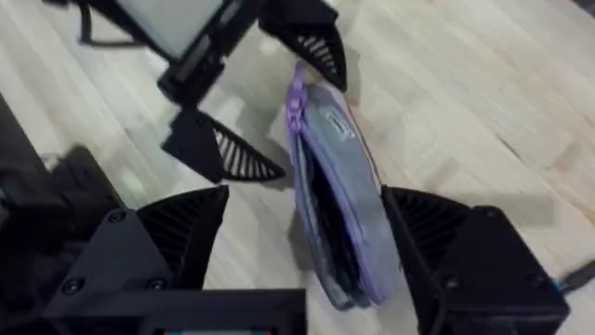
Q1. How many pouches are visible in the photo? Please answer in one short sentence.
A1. There is one pouch.

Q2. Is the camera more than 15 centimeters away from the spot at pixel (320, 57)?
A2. yes

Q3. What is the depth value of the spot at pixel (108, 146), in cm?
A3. ~46.3 centimeters

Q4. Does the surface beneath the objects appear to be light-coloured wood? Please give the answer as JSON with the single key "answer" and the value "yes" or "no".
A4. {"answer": "yes"}

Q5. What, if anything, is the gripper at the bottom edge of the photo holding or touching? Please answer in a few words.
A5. A grey pouch with a purple zipper

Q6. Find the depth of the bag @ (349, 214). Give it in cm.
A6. ~26.3 centimeters

